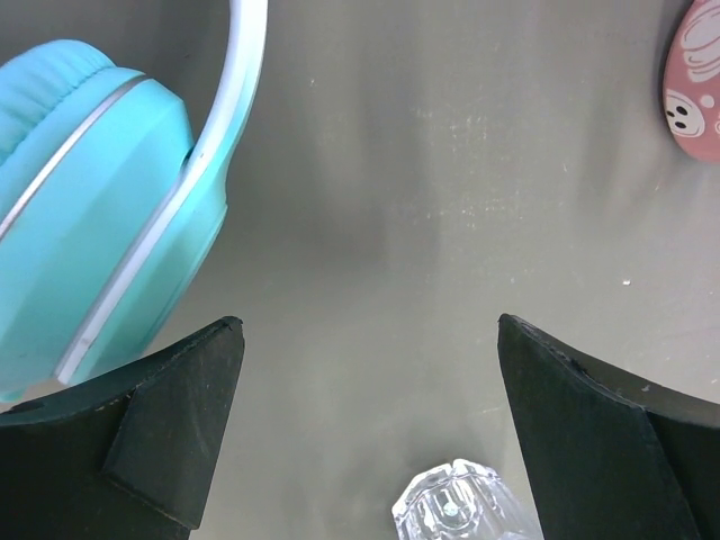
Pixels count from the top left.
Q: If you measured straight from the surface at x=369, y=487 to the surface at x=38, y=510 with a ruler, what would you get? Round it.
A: 20 cm.
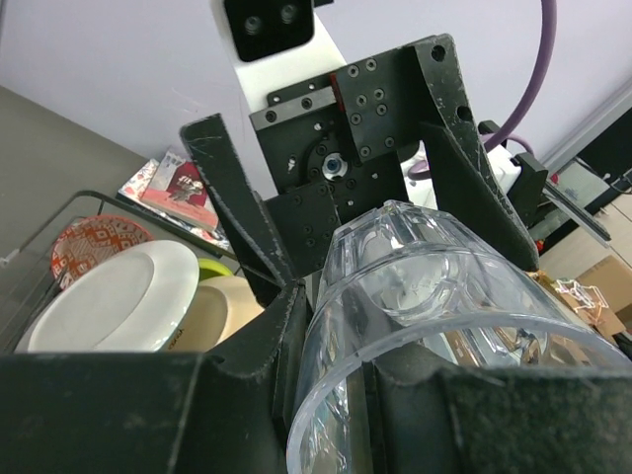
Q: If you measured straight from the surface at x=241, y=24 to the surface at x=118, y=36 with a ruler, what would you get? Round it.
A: 62 cm.
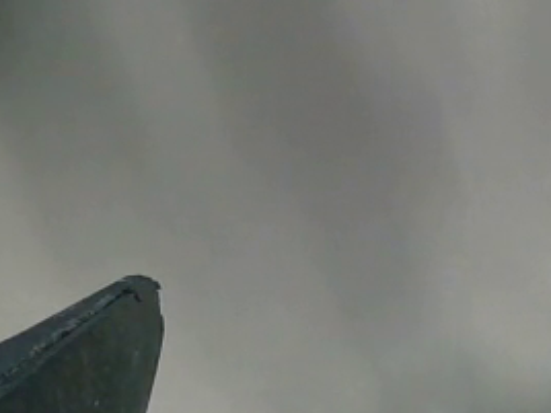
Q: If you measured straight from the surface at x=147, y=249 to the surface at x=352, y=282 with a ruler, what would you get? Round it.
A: 5 cm.
